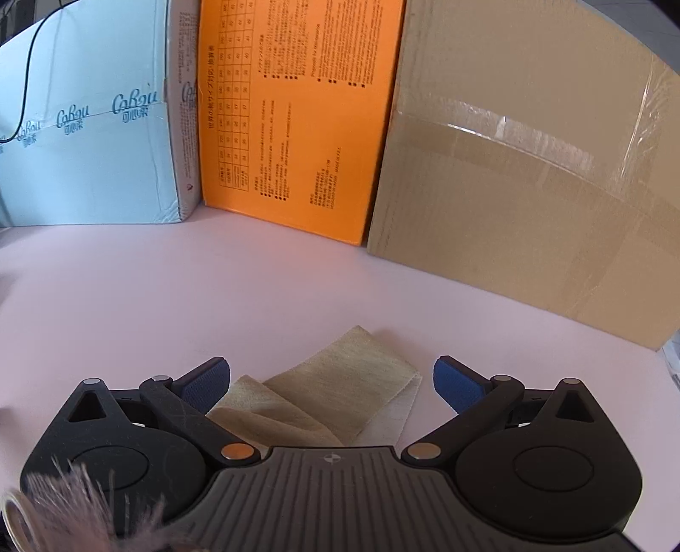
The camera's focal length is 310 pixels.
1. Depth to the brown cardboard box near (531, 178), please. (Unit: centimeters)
Along the camera's viewing axis, the brown cardboard box near (531, 178) is 20.9 cm out.
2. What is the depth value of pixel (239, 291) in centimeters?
The depth of pixel (239, 291) is 25.9 cm.
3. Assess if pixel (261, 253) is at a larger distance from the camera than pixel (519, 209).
Yes
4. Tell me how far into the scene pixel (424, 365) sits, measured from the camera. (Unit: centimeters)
The depth at pixel (424, 365) is 21.7 cm.
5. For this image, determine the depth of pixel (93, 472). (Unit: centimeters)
Pixel (93, 472) has a depth from the camera of 3.9 cm.
